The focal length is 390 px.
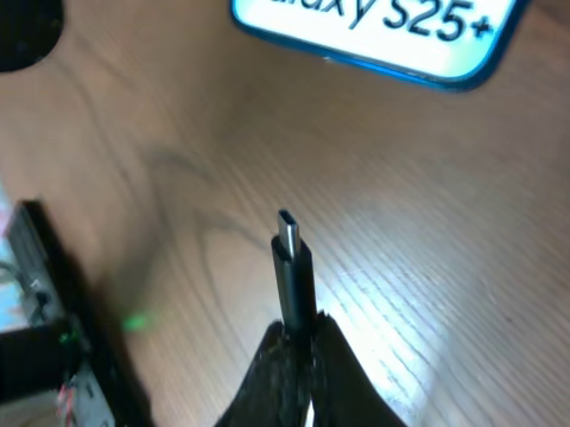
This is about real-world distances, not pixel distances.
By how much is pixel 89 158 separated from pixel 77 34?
0.152 m

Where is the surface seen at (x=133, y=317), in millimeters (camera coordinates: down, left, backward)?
(97, 140, -360)

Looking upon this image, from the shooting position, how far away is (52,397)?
391 mm

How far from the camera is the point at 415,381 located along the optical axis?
0.212 m

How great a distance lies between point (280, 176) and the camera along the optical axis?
27.2 centimetres

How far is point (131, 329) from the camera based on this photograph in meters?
0.361

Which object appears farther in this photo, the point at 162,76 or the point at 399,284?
the point at 162,76

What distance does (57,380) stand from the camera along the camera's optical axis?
1.149 ft

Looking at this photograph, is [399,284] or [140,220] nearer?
[399,284]

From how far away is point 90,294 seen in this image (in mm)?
402

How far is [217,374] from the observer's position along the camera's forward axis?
0.296 metres

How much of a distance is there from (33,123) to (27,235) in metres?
0.152

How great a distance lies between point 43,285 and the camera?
1.319ft

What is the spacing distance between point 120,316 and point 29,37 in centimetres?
27.1

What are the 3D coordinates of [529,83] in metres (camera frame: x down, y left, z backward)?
(-0.065, -0.122, -0.189)

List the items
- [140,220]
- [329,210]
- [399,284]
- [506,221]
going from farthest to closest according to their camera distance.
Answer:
[140,220] → [329,210] → [399,284] → [506,221]

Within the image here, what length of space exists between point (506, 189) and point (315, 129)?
12.1cm

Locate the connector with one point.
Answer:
(295, 272)
